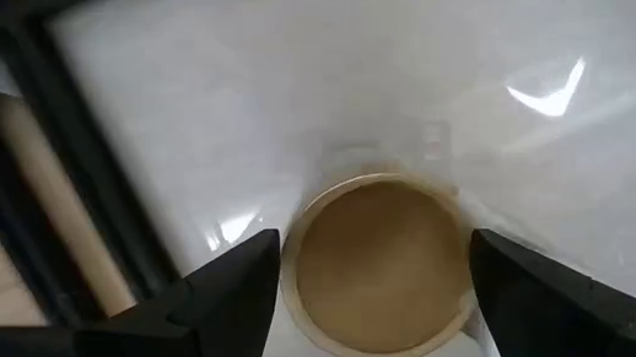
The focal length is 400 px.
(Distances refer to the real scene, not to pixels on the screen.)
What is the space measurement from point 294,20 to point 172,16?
65mm

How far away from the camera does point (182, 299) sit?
0.218 feet

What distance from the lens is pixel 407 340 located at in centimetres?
11.4

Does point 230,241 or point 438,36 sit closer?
point 438,36

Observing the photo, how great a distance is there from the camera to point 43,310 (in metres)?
0.24

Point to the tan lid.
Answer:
(378, 264)

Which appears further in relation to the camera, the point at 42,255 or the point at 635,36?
the point at 42,255

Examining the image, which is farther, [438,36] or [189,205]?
[189,205]

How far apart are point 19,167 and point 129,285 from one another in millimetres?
92

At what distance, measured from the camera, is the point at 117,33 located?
0.728 ft

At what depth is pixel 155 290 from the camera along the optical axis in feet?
0.76

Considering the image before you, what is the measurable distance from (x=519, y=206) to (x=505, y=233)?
0.02 meters

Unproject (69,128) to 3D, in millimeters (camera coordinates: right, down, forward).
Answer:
(-131, -27, 218)

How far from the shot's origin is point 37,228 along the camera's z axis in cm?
23.5

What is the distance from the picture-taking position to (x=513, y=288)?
0.08m

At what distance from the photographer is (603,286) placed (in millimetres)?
67

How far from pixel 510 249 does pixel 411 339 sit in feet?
0.14

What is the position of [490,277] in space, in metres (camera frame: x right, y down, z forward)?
(0.040, 0.023, 0.090)
